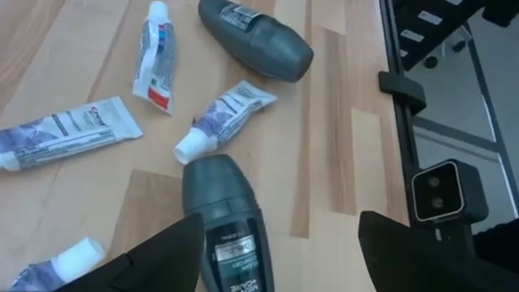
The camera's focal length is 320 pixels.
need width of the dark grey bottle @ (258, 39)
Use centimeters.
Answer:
4.2 cm
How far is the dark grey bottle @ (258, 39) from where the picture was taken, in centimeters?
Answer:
25.9 cm
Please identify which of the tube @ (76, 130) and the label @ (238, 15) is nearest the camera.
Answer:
the tube
